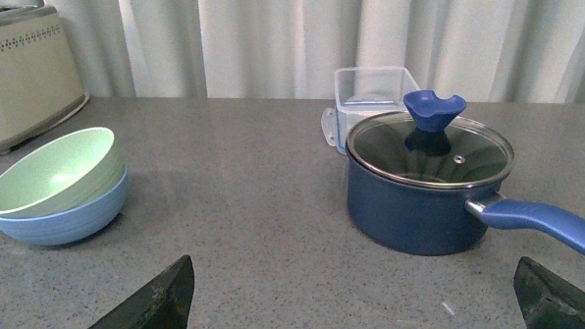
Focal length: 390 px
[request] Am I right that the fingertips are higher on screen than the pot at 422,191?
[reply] no
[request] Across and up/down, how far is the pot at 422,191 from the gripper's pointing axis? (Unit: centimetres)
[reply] right: 8.6 cm and down: 11.1 cm
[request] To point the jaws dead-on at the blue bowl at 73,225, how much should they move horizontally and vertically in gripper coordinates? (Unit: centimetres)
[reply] left: 24.3 cm and down: 15.8 cm
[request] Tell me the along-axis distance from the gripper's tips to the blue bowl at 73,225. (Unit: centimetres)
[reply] about 22.7 cm
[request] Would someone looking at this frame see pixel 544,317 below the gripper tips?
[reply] yes
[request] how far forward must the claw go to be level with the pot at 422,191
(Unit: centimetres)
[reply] about 21.6 cm
